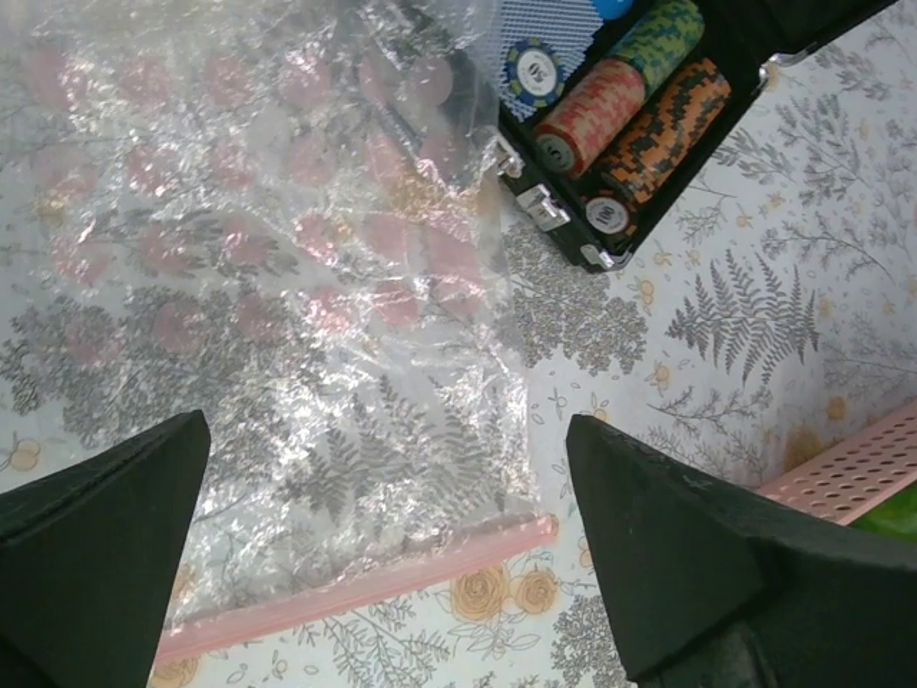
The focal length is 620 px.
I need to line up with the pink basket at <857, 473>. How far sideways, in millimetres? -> right: 316
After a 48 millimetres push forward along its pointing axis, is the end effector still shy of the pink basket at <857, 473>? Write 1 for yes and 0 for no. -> 1
